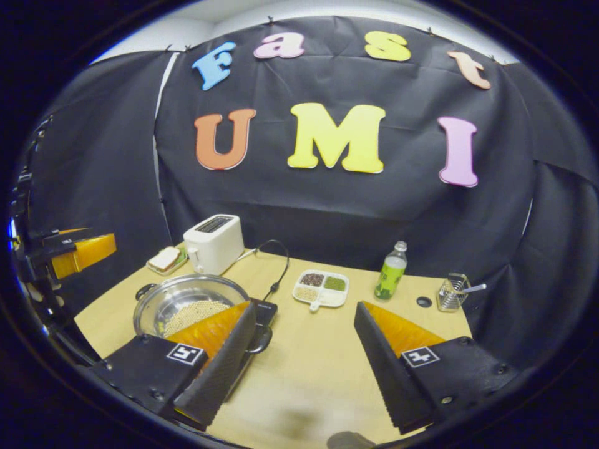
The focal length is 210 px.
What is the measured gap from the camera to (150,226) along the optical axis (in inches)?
31.33

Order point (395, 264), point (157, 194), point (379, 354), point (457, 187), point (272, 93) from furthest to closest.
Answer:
point (157, 194)
point (272, 93)
point (457, 187)
point (395, 264)
point (379, 354)

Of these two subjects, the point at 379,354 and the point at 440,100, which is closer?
the point at 379,354

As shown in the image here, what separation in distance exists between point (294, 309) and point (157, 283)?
45.8 centimetres

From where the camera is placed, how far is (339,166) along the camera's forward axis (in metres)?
0.689

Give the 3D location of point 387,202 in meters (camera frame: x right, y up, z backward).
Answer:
(0.323, 0.091, -0.680)

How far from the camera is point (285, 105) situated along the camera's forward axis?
66.9 cm

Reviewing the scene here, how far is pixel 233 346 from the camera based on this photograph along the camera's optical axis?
8.6 centimetres

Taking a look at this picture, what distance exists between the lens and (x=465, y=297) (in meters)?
0.393

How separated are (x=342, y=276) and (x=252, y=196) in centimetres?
50.6

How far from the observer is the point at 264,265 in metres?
0.690

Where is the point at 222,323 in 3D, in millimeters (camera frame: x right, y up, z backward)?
(-49, -71, -105)

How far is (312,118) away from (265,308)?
735 mm

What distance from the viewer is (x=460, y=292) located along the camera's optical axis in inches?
15.40

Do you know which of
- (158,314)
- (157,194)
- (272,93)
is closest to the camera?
(158,314)

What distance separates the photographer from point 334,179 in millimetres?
709

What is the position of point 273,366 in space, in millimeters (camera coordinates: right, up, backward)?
(-57, -336, -317)

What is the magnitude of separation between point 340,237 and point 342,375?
0.570m

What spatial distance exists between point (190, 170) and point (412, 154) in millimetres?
935

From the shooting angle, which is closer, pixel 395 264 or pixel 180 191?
pixel 395 264

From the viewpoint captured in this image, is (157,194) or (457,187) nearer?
(457,187)

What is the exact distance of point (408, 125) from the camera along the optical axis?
1.851ft

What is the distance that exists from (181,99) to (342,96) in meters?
0.726
